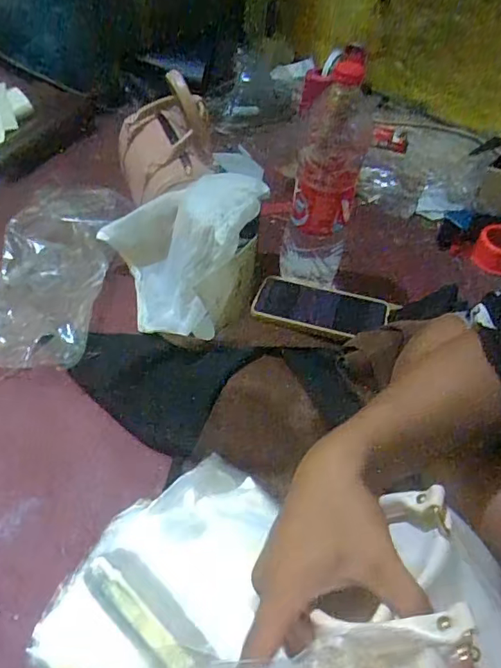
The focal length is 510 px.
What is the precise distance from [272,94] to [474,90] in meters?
0.429

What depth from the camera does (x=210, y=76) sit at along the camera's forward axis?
1.255m

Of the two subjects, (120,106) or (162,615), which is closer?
(162,615)

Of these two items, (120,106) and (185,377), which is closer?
(185,377)

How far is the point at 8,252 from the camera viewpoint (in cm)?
79.5

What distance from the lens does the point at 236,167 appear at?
104.9 cm

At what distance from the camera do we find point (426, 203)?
94.3 centimetres

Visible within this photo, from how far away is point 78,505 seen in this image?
0.562m

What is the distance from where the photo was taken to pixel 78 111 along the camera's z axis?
1.235 metres

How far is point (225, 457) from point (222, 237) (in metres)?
0.261

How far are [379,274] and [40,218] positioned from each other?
0.594 meters

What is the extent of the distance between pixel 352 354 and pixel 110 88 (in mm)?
925

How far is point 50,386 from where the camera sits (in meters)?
0.635

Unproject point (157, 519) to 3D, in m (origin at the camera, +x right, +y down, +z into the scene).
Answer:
(-0.095, 0.189, 0.523)

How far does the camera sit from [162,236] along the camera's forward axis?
0.772 m

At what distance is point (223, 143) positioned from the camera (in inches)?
41.67

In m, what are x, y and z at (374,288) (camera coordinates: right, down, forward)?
(0.226, -0.084, 0.939)

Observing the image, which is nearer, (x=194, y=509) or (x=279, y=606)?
(x=279, y=606)

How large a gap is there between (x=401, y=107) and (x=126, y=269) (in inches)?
31.60

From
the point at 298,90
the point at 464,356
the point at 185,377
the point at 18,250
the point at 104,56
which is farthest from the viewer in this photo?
the point at 298,90

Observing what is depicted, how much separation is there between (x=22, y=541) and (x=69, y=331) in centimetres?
25.3

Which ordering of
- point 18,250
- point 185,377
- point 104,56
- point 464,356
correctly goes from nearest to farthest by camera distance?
point 464,356
point 185,377
point 18,250
point 104,56

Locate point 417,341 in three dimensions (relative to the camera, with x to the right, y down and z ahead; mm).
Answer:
(176, 8, 540)
